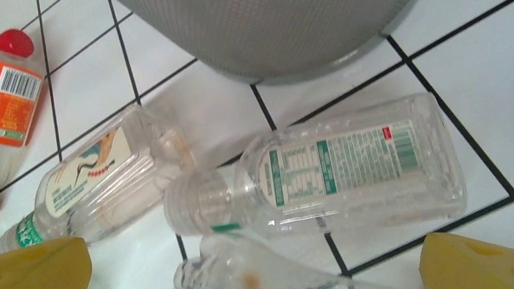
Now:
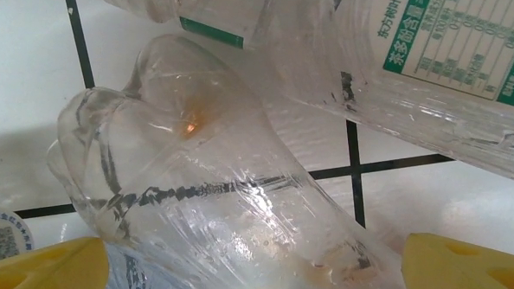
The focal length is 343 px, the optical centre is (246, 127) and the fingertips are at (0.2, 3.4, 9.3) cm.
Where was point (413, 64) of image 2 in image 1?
[287, 199]
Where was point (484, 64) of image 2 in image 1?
[312, 184]
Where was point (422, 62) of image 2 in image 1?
[290, 196]
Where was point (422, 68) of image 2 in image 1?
[291, 199]
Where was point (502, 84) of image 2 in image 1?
[324, 187]
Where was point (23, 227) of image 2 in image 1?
out of view
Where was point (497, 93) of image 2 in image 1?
[325, 191]
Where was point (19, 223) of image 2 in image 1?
out of view
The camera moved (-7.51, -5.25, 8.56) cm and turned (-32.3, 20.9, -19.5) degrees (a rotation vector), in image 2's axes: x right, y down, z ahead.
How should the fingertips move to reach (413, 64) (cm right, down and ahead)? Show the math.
Match in image 1: (287, 199)
Lens distortion: small
Corrected for the turn = (287, 199) rotated by (32.3, -20.9, 19.5) degrees = (165, -13)
Disparity in x = 165 - 413 = -248 px
Pixels from centre = 165 - 246 = -81 px
Depth = (focal length · move right - pixels from centre · move ahead) / disparity = (343 · (-7.51) - (-81) · 8.56) / (-248) = (-2575.93 - (-693.36)) / (-248) = -1882.57 / (-248) = 7.6 cm
Right of the camera = (x - centre x) · depth / focal length = (413 - 246) · 7.6 / 343 = 3.7 cm
Down from the camera = (y - centre y) · depth / focal length = (64 - 127) · 7.6 / 343 = -1.4 cm
From the fingertips = (right, down, depth) - fingertips = (3.7, -1.4, 7.6) - (0.2, 3.4, 9.3) = (3.5, -4.8, -1.7) cm
Between the fingers? no
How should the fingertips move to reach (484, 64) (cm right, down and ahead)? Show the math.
Match in image 1: (312, 184)
Lens distortion: small
Corrected for the turn = (312, 184) rotated by (32.3, -20.9, 19.5) degrees = (196, -18)
Disparity in x = 196 - 484 = -288 px
Pixels from centre = 196 - 246 = -50 px
Depth = (focal length · move right - pixels from centre · move ahead) / disparity = (343 · (-7.51) - (-50) · 8.56) / (-288) = (-2575.93 - (-428)) / (-288) = -2147.93 / (-288) = 7.5 cm
Right of the camera = (x - centre x) · depth / focal length = (484 - 246) · 7.5 / 343 = 5.2 cm
Down from the camera = (y - centre y) · depth / focal length = (64 - 127) · 7.5 / 343 = -1.4 cm
From the fingertips = (right, down, depth) - fingertips = (5.2, -1.4, 7.5) - (0.2, 3.4, 9.3) = (5.0, -4.8, -1.8) cm
Between the fingers? no
